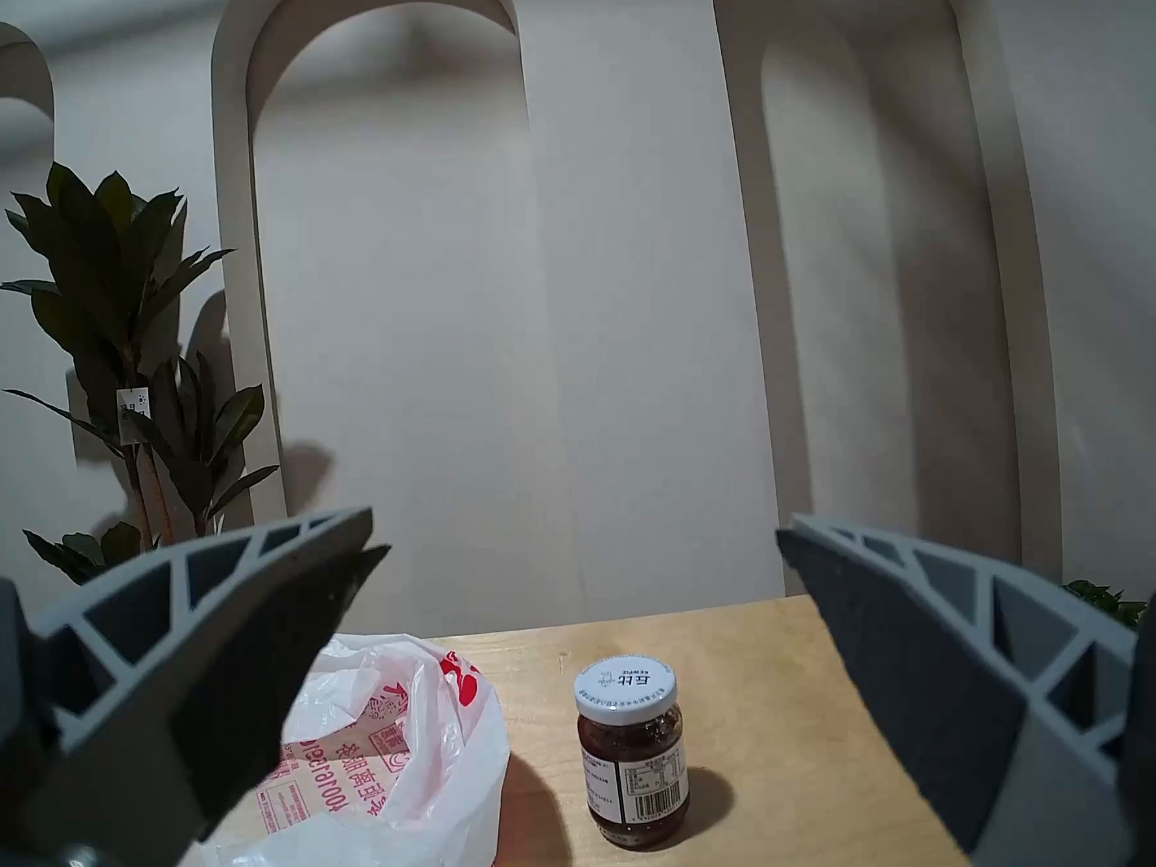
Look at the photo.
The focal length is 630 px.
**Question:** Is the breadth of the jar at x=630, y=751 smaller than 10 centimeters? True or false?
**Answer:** True.

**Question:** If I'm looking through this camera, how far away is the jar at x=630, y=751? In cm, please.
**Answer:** About 30.7 centimeters.

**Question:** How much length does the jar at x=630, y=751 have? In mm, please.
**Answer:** About 105 millimeters.

